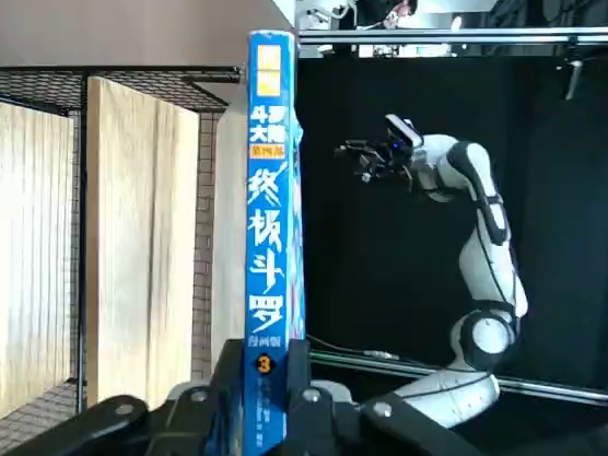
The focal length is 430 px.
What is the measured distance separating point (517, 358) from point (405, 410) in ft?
5.381

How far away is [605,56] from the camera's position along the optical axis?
129.6cm

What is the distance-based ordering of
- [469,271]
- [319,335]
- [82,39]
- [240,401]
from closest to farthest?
[240,401] → [82,39] → [469,271] → [319,335]

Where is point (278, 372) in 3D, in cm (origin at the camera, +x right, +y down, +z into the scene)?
(-0.8, 4.6, 13.4)

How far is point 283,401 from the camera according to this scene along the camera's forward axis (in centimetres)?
13.4

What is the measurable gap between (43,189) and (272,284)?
35.8 centimetres

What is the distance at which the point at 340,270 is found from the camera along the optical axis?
1555mm

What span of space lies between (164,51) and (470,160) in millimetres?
550

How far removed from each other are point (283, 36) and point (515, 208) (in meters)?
1.479

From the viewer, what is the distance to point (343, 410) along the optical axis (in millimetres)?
109

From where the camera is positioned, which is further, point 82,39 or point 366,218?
point 366,218

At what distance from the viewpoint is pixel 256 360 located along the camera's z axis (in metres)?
0.134

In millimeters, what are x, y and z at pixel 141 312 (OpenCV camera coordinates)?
(-126, 65, 324)

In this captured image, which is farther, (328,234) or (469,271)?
(328,234)

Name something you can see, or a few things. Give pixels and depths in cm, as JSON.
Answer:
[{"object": "book", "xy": [272, 230], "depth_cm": 13.6}]

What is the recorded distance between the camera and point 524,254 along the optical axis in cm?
145.3

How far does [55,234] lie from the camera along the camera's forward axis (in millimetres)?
414

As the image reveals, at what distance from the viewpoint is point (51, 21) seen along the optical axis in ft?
1.338
